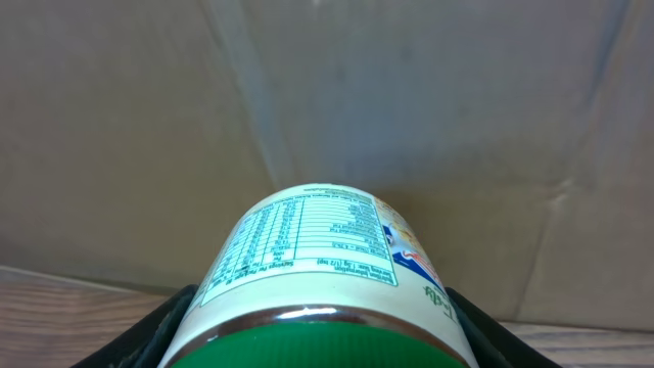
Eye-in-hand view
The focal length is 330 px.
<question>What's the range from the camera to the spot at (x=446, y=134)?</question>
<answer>I'd say 13.7 cm.</answer>
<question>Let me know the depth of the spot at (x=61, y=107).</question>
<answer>16.8 cm or so.</answer>
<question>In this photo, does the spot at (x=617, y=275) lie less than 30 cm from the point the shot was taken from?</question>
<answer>yes</answer>
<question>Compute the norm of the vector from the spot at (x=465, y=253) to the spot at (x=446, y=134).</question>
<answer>It's about 8.0 cm.</answer>
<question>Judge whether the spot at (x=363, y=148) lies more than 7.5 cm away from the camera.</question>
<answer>yes</answer>
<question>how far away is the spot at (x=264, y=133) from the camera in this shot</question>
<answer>I'd say 15.4 cm.</answer>
